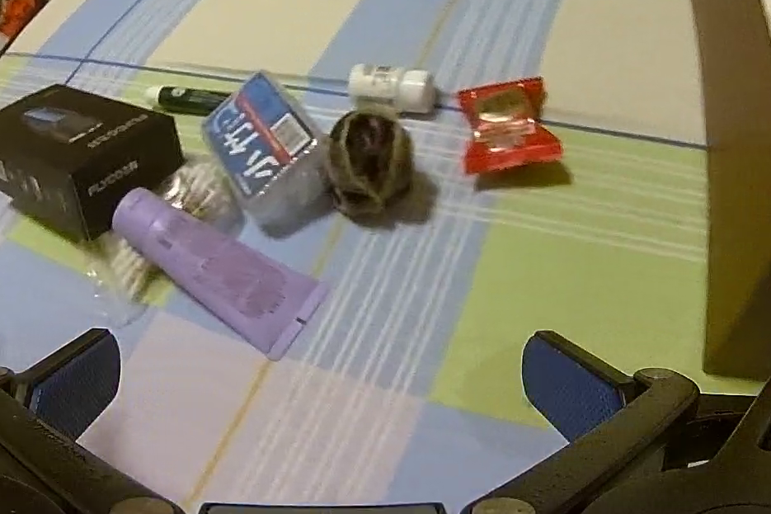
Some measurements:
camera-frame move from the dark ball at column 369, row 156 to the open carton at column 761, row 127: 0.135 m right, 0.006 m up and 0.124 m back
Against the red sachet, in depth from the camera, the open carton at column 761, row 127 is closer.
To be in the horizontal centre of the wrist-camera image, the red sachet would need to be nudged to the left.
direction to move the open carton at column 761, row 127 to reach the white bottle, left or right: left
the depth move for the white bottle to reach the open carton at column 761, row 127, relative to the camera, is closer
